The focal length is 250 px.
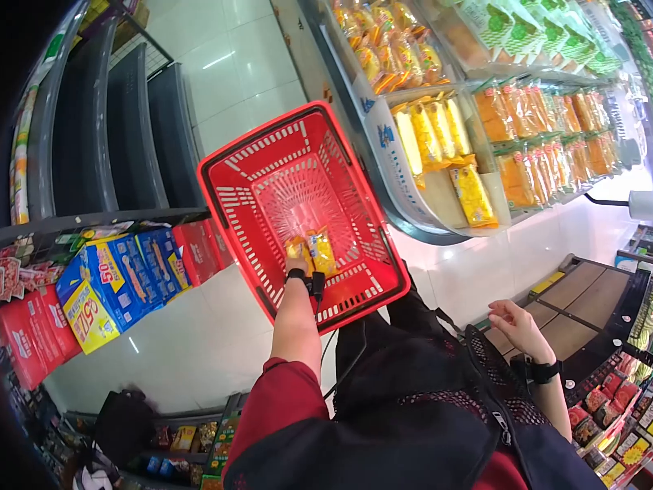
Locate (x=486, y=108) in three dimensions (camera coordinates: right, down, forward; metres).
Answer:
(0.287, -0.266, 0.349)

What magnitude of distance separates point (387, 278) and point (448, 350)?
309 mm

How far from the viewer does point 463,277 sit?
1397mm

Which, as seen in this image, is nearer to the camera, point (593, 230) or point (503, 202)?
point (503, 202)

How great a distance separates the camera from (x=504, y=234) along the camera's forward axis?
1371 mm

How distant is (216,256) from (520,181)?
3.670 feet

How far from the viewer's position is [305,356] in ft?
1.02

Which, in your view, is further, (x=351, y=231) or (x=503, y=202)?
(x=351, y=231)

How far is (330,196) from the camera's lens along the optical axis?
0.76 meters

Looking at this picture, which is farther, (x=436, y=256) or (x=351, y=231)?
(x=436, y=256)

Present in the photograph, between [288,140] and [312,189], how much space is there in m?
0.21

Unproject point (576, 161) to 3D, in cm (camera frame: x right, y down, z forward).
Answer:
(63.2, -23.6, 37.6)

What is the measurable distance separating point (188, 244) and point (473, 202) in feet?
3.01

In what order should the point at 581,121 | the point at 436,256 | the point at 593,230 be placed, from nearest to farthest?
the point at 581,121 < the point at 436,256 < the point at 593,230

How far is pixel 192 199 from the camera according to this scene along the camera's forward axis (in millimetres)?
1080

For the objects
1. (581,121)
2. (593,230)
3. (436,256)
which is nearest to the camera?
(581,121)

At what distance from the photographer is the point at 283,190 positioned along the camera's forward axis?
0.76 metres

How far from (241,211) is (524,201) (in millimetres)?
652

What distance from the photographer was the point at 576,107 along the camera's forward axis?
33.6cm

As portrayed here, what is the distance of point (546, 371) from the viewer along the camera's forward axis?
0.24m

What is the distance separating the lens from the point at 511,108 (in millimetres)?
320

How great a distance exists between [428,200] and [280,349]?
407 millimetres

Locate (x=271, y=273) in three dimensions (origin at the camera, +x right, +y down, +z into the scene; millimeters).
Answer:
(-141, 70, 623)
